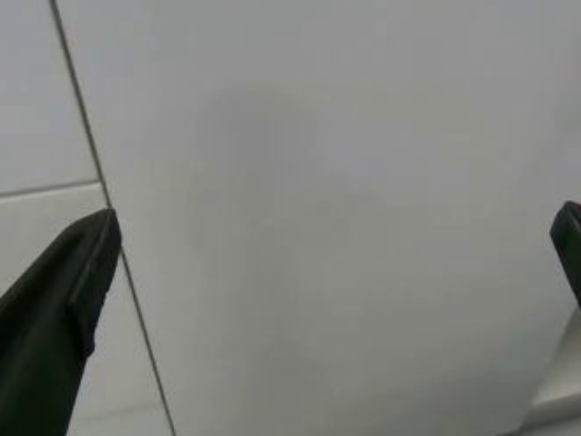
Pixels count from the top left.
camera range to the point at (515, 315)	19 inches
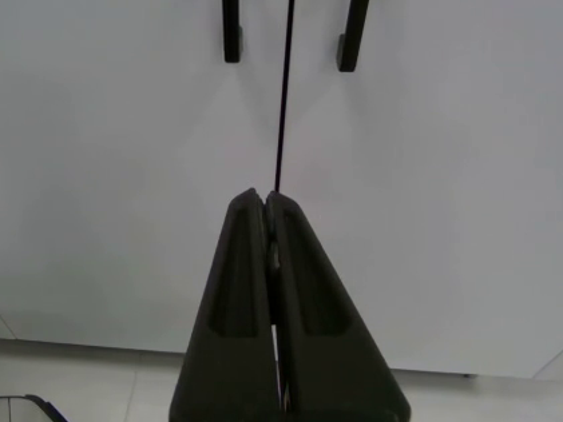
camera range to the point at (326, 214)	16 inches
